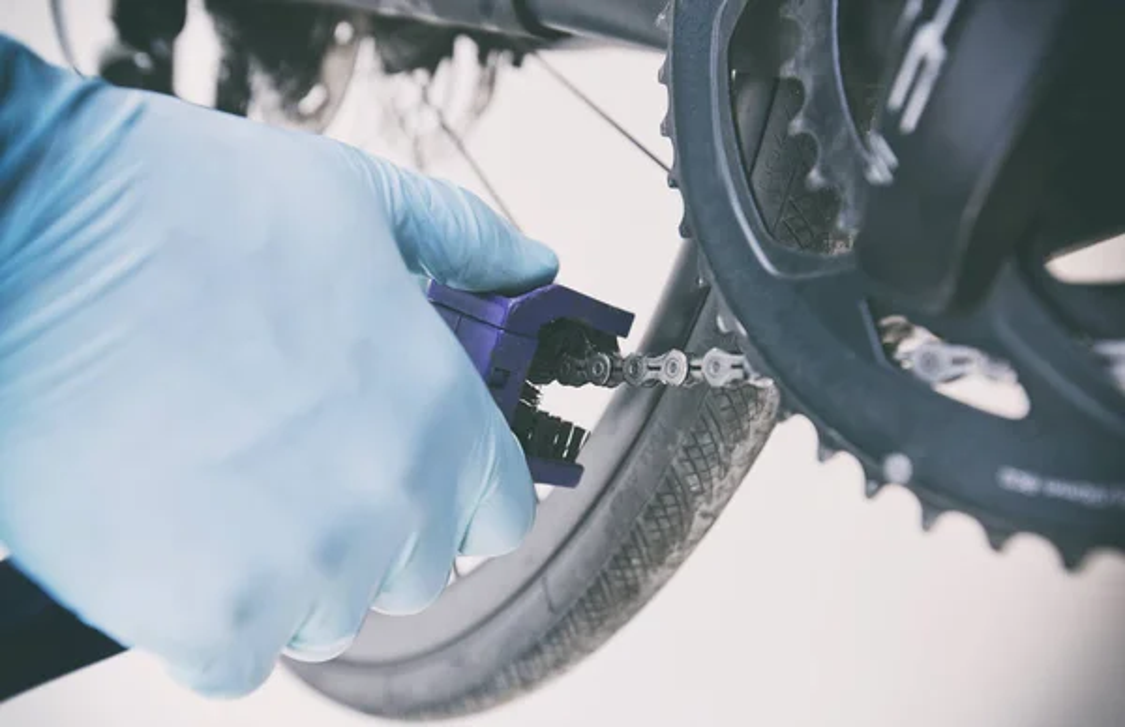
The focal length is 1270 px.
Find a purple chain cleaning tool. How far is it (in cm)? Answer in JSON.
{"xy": [535, 360], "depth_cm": 41.6}
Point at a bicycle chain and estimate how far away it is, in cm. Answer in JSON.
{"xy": [659, 370], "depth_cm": 40.1}
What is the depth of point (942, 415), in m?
0.305
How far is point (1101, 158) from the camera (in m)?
0.280
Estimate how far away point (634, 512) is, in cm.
44.0
